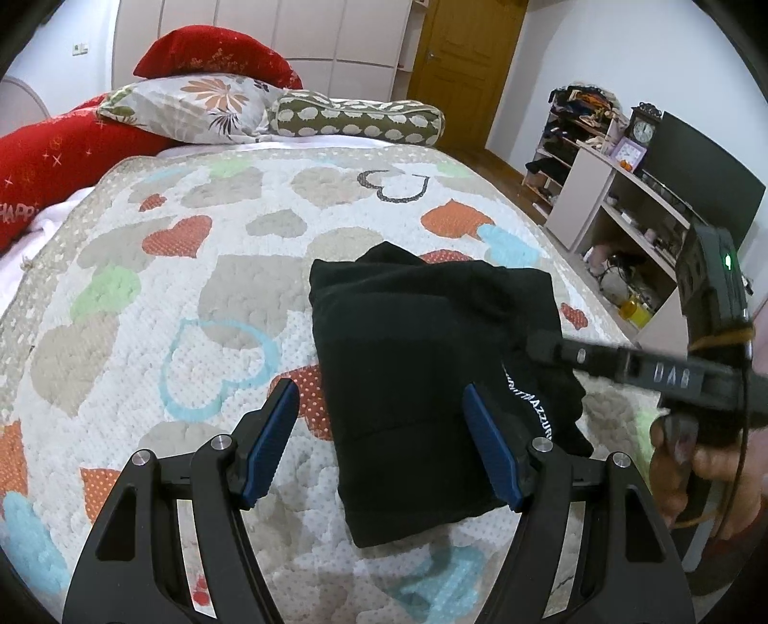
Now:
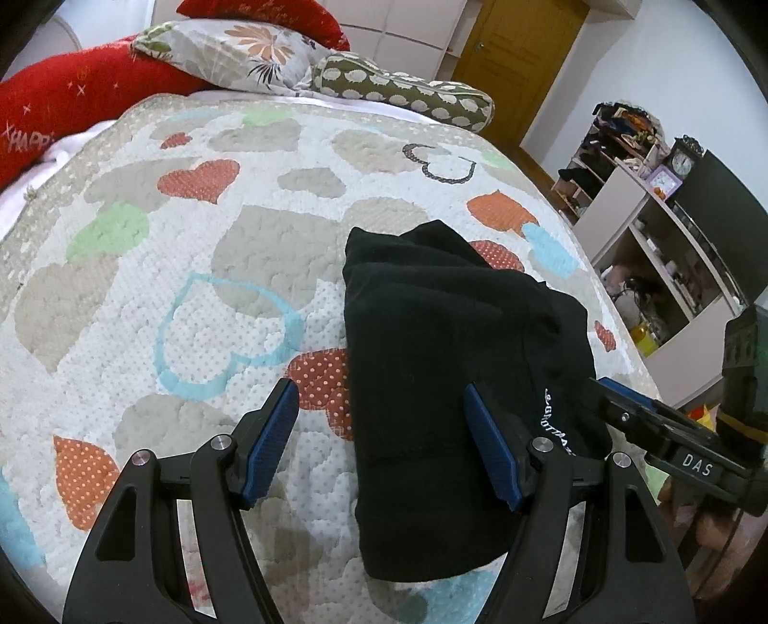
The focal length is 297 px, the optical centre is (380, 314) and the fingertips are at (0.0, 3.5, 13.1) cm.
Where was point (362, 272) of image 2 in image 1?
[325, 294]
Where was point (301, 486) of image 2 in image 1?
[290, 482]
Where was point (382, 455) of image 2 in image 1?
[356, 435]
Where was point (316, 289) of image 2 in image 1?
[287, 318]
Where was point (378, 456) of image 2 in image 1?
[353, 436]
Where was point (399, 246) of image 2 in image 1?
[355, 268]
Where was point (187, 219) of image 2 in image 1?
[172, 274]
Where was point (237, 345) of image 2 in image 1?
[226, 373]
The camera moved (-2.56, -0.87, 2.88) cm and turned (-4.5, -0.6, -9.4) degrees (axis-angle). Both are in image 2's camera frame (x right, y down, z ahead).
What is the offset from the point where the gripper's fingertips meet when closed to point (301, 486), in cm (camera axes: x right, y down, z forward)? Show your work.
Same point in image 1: (290, 482)
Lens distortion: noticeable, but triangulation still works here
With the camera's turn undone = (290, 482) rotated by (4.5, 0.6, 9.4) degrees = (273, 436)
Disparity in y = 436 − 486 = -50 px
Pixels from centre = 436 − 314 = 122 px
Depth = (focal length × move down − pixels from centre × move ahead) / disparity = (297 × (-0.87) − 122 × 2.88) / (-50) = (-258.39 − 351.36) / (-50) = -609.75 / (-50) = 12.2 cm
Right of the camera ≈ -3.8 cm
Down from the camera ≈ 8.4 cm
Offset = (right, down, depth) − fingertips = (-3.8, 8.4, 12.2) − (0.0, 3.5, 13.1) = (-3.8, 4.9, -0.9) cm
Would the fingertips close on that exact spot? no
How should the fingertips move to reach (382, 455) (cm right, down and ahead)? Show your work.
Same point in image 1: (356, 435)
Lens distortion: too large to triangulate
Depth by eye ≈ 11.1 cm
Right of the camera ≈ 0.1 cm
Down from the camera ≈ 5.7 cm
Offset = (right, down, depth) − fingertips = (0.1, 5.7, 11.1) − (0.0, 3.5, 13.1) = (0.1, 2.2, -2.0) cm
Would the fingertips close on that exact spot? maybe
